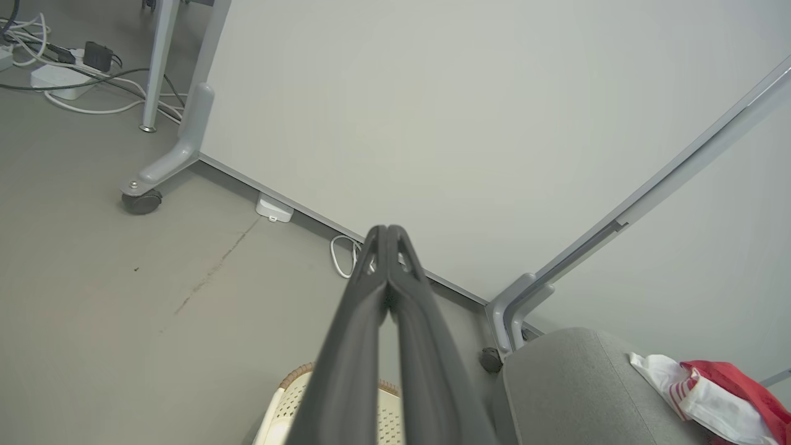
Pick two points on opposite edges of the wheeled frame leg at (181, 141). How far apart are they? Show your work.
Physical size: about 28.5 cm
Opposite edges: (129, 210), (212, 101)
Size in the image = sqrt((212 - 129)^2 + (210 - 101)^2) = 137 px
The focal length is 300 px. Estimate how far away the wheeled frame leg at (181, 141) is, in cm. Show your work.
Distance = focal length * physical size / size in the image = 300 * 28.5 / 137 = 62.4 cm
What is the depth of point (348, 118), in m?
0.665
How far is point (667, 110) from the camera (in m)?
0.615
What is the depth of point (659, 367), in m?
0.522
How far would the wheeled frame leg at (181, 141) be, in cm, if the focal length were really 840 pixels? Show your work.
Distance = focal length * physical size / size in the image = 840 * 28.5 / 137 = 174.7 cm
